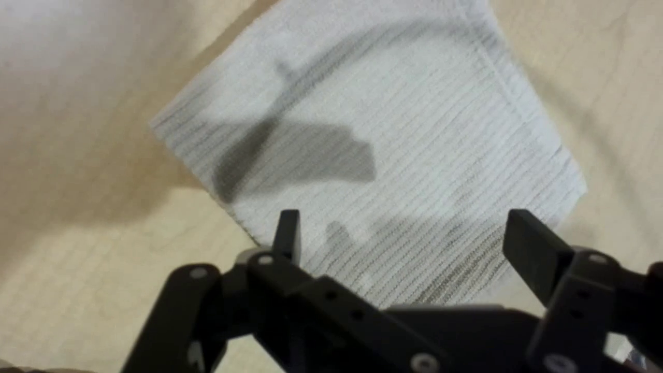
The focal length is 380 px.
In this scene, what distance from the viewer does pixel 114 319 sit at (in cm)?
21.5

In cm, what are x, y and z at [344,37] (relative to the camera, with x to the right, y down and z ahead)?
(0.6, -8.1, 20.4)

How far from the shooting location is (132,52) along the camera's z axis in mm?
195

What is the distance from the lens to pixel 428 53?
219 mm

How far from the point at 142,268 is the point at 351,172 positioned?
13.0 cm

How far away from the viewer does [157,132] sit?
0.19 meters

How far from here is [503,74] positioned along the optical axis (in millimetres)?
232

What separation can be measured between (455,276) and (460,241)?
0.02 meters

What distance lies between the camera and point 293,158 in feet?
0.69

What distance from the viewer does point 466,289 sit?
25.0cm

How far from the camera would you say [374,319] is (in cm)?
8.4

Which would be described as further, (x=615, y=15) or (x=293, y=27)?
(x=615, y=15)

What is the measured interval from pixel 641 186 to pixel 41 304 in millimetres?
410

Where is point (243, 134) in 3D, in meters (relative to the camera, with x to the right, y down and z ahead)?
(-0.048, -0.028, 0.201)

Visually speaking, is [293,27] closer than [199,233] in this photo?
Yes

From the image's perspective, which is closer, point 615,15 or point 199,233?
point 199,233

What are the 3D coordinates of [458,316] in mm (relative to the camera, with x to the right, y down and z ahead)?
(31, 32, 95)

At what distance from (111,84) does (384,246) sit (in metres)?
0.17

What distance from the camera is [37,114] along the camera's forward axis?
189 mm

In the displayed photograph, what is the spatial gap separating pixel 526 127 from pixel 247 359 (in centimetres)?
23.0

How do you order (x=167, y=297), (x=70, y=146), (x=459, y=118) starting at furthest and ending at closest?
(x=459, y=118)
(x=70, y=146)
(x=167, y=297)

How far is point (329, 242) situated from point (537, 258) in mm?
116

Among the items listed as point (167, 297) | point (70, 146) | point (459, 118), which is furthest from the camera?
point (459, 118)
